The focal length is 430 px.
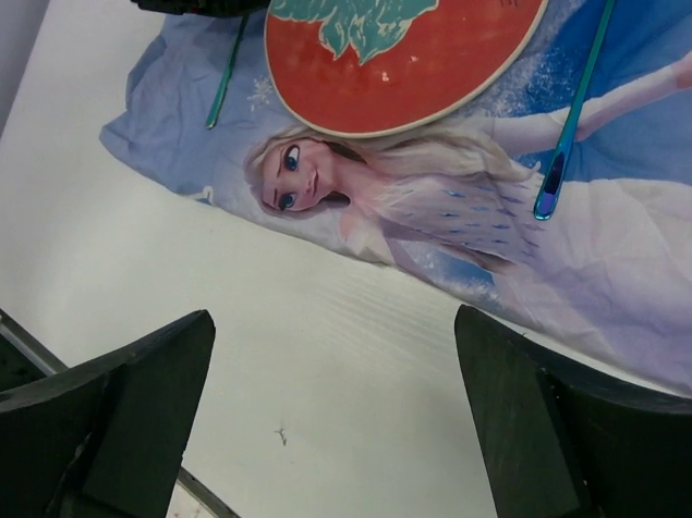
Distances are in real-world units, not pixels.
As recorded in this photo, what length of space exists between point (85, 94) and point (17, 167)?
0.145 metres

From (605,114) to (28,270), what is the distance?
1.937 ft

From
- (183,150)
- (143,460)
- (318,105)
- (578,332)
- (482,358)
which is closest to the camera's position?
(143,460)

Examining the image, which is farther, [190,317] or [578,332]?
[578,332]

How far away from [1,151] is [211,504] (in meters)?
0.546

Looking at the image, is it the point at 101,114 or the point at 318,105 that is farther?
the point at 101,114

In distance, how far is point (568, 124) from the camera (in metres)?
0.251

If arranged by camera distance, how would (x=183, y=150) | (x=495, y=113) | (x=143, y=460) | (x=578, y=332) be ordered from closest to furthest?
1. (x=143, y=460)
2. (x=578, y=332)
3. (x=495, y=113)
4. (x=183, y=150)

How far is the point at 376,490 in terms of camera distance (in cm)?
27.6

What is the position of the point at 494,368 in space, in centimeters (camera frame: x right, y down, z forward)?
(3.9, 2.9, 11.1)

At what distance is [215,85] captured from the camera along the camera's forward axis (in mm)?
389

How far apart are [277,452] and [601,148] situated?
292 mm

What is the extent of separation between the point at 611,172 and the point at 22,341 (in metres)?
0.591

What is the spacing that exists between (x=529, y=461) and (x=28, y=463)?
0.301ft

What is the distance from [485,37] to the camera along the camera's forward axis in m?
0.272

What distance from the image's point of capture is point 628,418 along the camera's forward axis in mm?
58

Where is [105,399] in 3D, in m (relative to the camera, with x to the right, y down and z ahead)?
(-0.048, 0.028, 0.084)

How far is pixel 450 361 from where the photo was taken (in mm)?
267

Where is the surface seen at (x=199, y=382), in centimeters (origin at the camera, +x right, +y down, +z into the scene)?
(-4.7, 4.0, 13.8)

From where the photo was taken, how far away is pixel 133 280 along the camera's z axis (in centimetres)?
41.6

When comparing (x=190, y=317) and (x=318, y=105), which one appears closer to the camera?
(x=190, y=317)

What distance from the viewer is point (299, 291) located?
12.88 inches

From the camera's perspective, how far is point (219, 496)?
332mm
